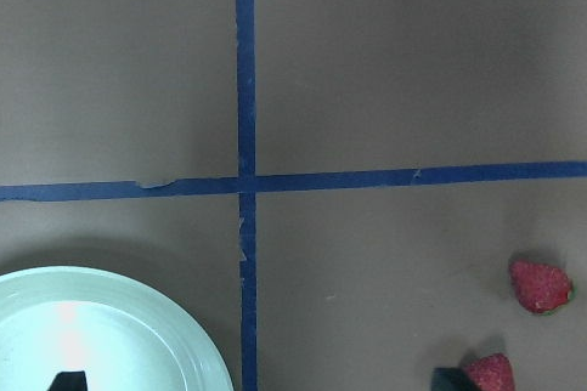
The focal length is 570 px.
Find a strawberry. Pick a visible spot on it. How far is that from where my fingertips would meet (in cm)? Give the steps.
Where the fingertips would meet: pixel (258, 385), depth ≈ 15.9 cm
Strawberry: pixel (543, 285), depth ≈ 33.1 cm
Forward = object depth - fingertip depth = 33.1 - 15.9 = 17.2 cm
Right of the fingertips ≈ 17.9 cm
Down from the fingertips ≈ -1.6 cm
Distance = √(forward² + right² + down²) = √(17.2² + 17.9² + (-1.6)²) = 24.9 cm
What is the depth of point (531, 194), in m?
0.340
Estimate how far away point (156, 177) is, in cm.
32.3
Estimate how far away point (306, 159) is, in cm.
32.5
